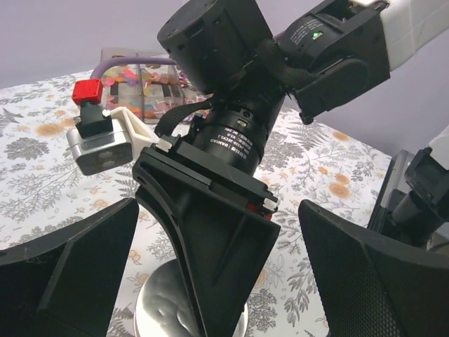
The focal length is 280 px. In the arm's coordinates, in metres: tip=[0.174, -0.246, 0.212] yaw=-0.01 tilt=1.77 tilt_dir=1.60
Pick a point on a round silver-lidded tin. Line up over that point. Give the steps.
Round silver-lidded tin: at (163, 315)
Going straight down, the gripper lands at: (204, 247)
Offset right in the image ≈ -0.019 m
Offset up in the image ≈ -0.017 m
Image right, in the arm's axes = (cos(yaw), sin(yaw)) = (cos(-0.01), sin(-0.01)) = (1.000, -0.010)
Image up, in the arm's axes = (-sin(yaw), cos(yaw)) = (0.010, 1.000)
Move = offset right × image right + offset up × image up = -0.019 × (1.000, -0.010) + (-0.017) × (0.010, 1.000) = (-0.019, -0.017) m
Goal = tip + move = (0.174, -0.246) + (-0.019, -0.017) = (0.155, -0.263) m
Length of the move = √((-0.019)² + (-0.017)²) = 0.025 m
Lined up already (within 0.02 m)? 0.025 ≥ 0.02, so no
